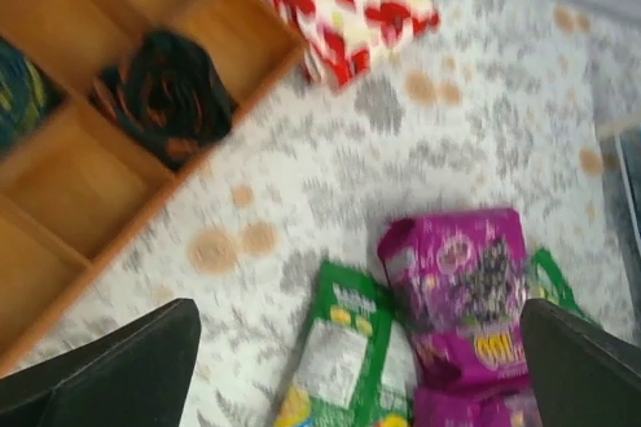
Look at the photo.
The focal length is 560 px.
Which direction of camera yaw, left or right, would bring the purple bag @ x=462, y=285 closer to the middle of the image?
=> right
From the middle of the image, which direction, right or left, should a sideways sweep go so that it reaches the border having never met the purple bag @ x=462, y=285?
=> left
